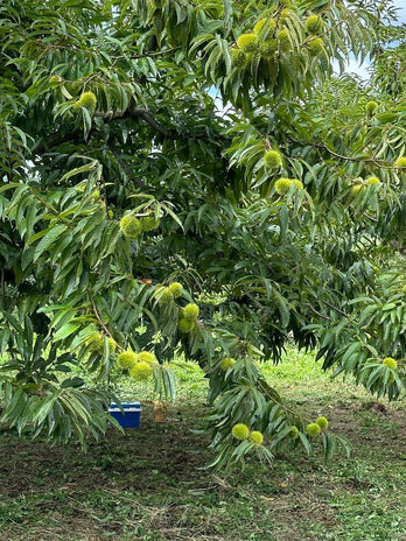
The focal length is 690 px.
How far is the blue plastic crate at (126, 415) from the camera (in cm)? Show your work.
Endpoints: (108, 410), (141, 410)
Actual size ~ 27.5 cm
Size in the image = 141 - 108 = 33 px
Depth = focal length * actual size / size in the image = 690 * 27.5 / 33 = 575.0 cm
